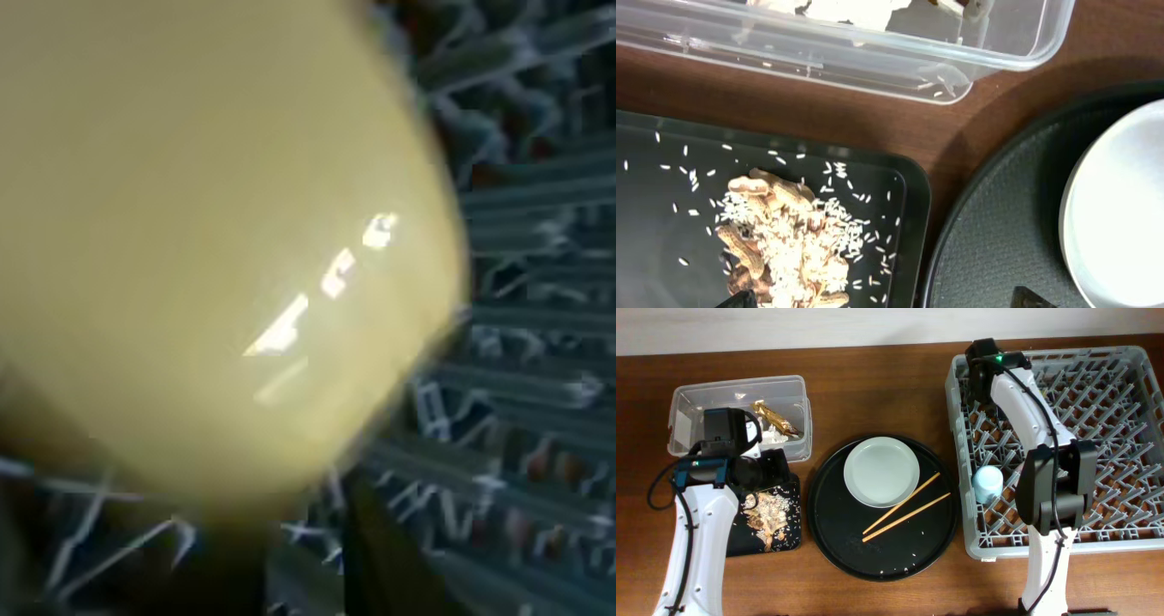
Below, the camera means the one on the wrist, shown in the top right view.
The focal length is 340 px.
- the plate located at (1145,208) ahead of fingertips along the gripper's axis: 166mm.
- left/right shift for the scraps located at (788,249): 67mm to the left.
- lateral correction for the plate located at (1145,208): Right.
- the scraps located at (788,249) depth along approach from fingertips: 119mm.
